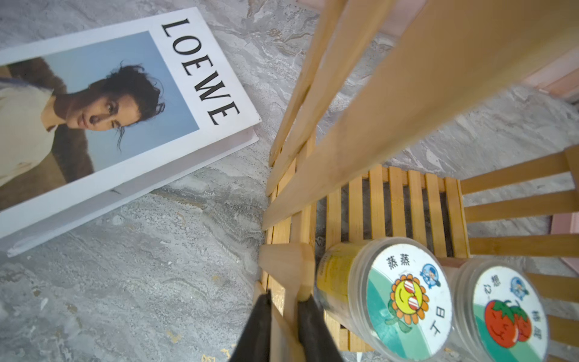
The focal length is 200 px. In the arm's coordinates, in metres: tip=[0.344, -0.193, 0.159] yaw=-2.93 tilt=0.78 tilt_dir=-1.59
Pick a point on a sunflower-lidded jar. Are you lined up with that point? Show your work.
Sunflower-lidded jar: pixel (383, 290)
Spot straight below the gripper: (284, 299)
Error right in the picture ~ 0.080 m
Error up in the picture ~ -0.005 m, after correcting for the viewing angle (in raw pixels, the point is above the landing spot)
Picture right, in the arm's axes = (cos(yaw), sin(yaw)) = (cos(-2.93), sin(-2.93)) = (-0.978, -0.210)
Picture up, in the arm's axes = (-sin(yaw), cos(yaw)) = (0.210, -0.978)
Move = error right * picture right + error up * picture up = 0.080 * (-0.978, -0.210) + (-0.005) * (0.210, -0.978) = (-0.079, -0.012) m
Goal = tip + move = (0.344, -0.193) + (-0.079, -0.012) = (0.265, -0.205) m
Length of the move = sqrt((-0.079)**2 + (-0.012)**2) = 0.080 m
Lined up (within 0.02 m)? 0.080 >= 0.02, so no
